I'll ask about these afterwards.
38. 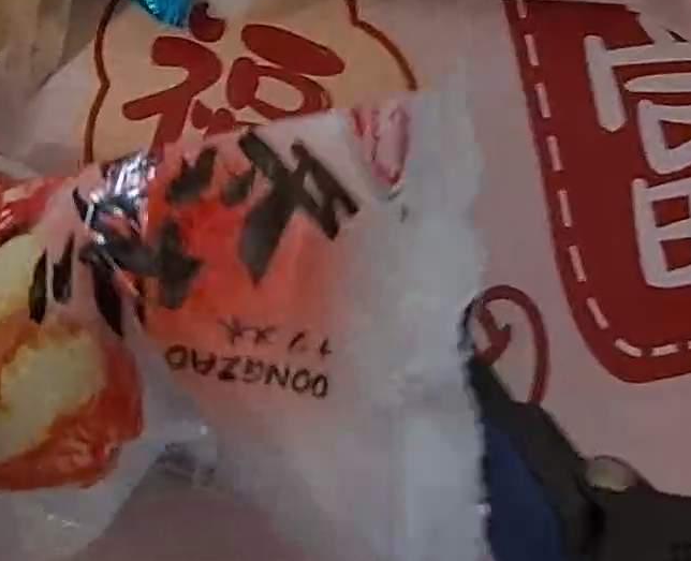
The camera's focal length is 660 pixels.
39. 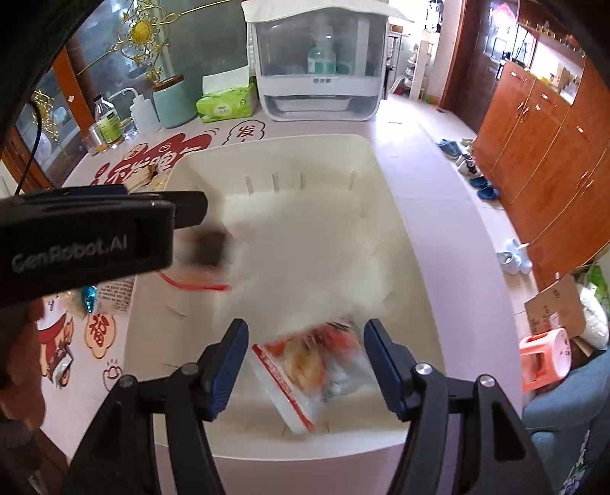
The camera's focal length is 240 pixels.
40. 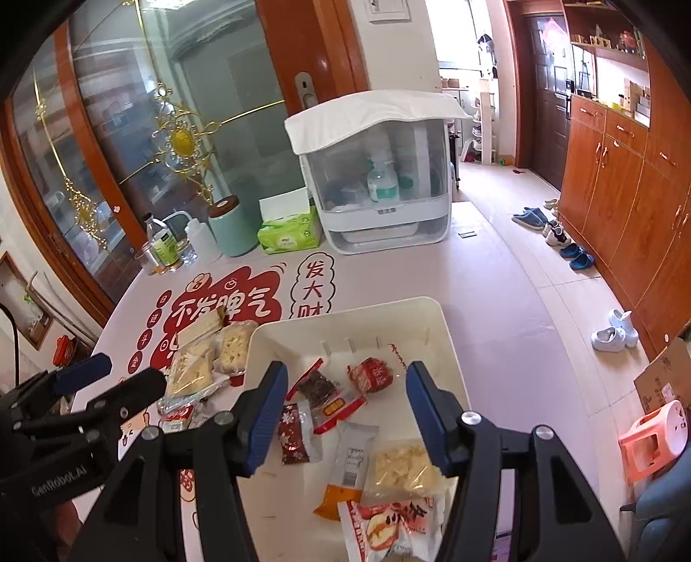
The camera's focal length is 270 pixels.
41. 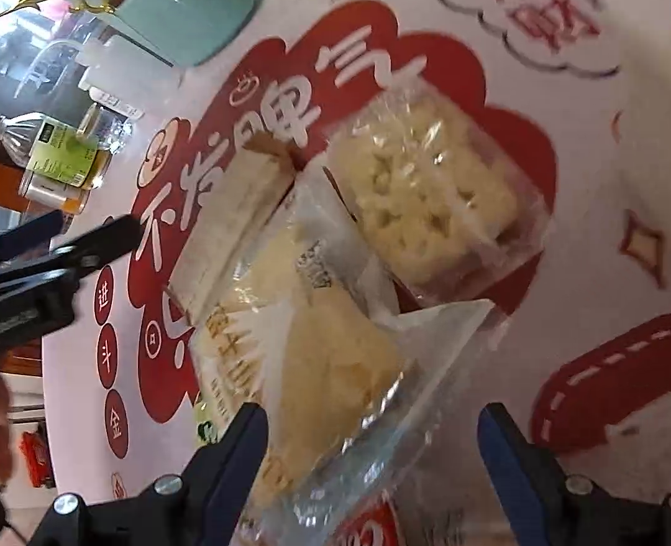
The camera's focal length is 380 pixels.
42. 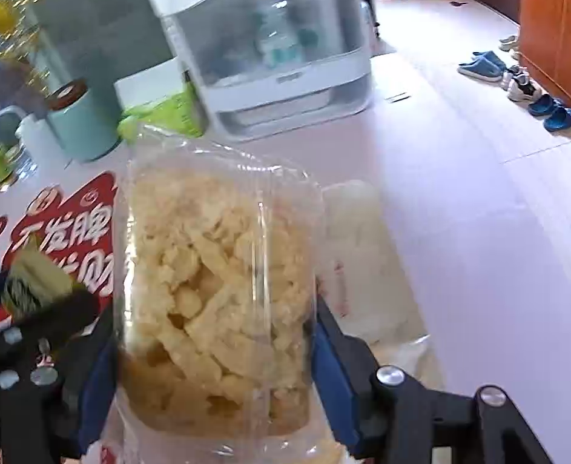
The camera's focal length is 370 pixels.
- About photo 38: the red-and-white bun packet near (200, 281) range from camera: 9.0 centimetres
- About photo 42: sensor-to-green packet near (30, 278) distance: 13.7 centimetres
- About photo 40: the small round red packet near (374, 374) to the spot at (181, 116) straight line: 72.2 centimetres
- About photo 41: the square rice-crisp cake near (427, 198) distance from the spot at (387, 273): 3.4 centimetres
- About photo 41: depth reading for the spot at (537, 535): 5.8 centimetres
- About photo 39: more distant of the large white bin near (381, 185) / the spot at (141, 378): The large white bin near (381, 185)
